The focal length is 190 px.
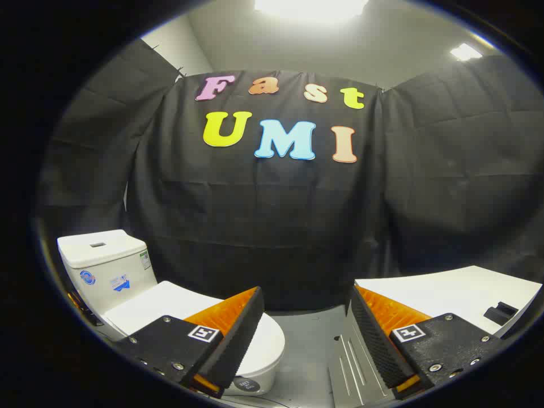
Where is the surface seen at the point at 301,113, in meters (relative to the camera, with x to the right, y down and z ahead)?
(0.165, -0.719, 1.128)

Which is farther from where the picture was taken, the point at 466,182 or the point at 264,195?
the point at 264,195

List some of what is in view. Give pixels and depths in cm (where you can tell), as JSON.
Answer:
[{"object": "plain white closed lid", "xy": [171, 304]}, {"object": "floor", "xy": [308, 351], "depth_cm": 60.3}, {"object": "glossy white ceramic toilet", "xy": [114, 277]}, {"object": "small black block", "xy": [500, 312]}, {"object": "white tabletop", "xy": [442, 294]}]

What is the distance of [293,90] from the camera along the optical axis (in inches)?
45.26

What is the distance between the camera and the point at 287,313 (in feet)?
3.452

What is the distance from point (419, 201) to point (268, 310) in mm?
1217

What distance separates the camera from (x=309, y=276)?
1.073 m

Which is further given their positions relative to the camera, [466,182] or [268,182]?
[268,182]

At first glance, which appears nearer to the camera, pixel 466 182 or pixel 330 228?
pixel 466 182

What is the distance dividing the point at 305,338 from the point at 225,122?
5.143 feet

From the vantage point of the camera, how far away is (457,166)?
517 mm

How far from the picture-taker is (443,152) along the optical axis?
597mm

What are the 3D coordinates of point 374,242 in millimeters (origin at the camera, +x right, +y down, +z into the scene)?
(641, 279, 1019)

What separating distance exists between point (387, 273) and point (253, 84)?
1822 millimetres

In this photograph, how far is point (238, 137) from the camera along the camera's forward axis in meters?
1.117

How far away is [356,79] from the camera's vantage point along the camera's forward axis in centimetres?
117.1

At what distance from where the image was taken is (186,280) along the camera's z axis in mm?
1033

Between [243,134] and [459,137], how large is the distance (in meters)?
1.249
